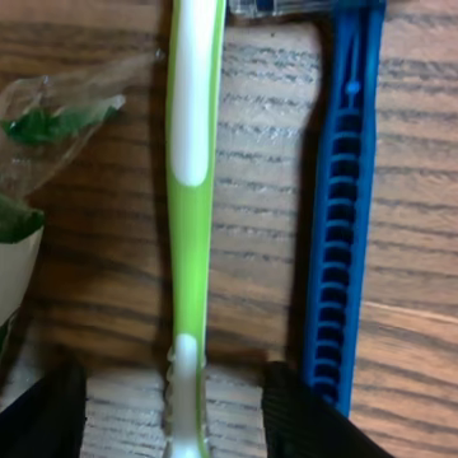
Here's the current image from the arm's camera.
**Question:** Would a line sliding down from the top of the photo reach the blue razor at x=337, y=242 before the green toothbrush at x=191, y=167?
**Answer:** no

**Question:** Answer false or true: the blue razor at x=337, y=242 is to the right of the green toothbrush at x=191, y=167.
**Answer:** true

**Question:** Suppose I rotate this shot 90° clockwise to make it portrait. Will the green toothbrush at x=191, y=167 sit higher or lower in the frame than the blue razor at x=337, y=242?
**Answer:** higher

